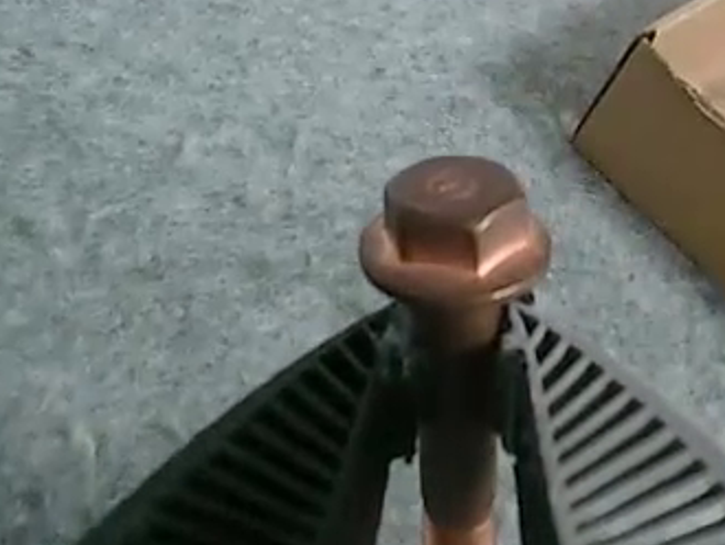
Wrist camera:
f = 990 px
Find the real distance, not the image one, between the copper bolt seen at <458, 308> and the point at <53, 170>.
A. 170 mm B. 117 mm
A. 170 mm
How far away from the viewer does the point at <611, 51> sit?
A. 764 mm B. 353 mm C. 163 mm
B. 353 mm
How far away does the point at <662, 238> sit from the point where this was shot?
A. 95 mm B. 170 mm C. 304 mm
C. 304 mm
